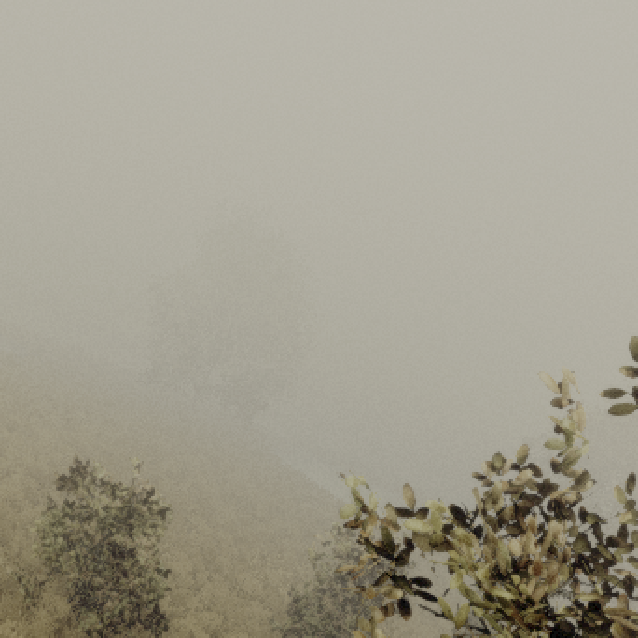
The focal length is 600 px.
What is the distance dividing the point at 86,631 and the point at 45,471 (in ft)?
29.9

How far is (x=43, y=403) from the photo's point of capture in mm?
27811

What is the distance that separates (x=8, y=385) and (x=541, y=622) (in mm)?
28967

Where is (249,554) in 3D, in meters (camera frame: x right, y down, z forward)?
(-2.32, 7.43, 19.03)

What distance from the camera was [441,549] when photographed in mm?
3800

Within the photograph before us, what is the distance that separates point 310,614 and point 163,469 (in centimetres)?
1440

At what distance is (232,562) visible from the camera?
1849 centimetres

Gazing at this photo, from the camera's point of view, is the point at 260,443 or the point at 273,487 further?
the point at 260,443

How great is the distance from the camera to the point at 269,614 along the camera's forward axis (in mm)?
15691

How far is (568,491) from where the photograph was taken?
177 inches

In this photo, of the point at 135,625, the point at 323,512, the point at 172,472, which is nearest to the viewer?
the point at 135,625

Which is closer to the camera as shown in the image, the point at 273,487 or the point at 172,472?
the point at 172,472

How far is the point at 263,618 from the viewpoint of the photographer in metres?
15.6

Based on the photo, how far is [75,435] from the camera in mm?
24300

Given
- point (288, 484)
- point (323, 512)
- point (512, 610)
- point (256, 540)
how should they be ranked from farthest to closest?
point (288, 484) → point (323, 512) → point (256, 540) → point (512, 610)
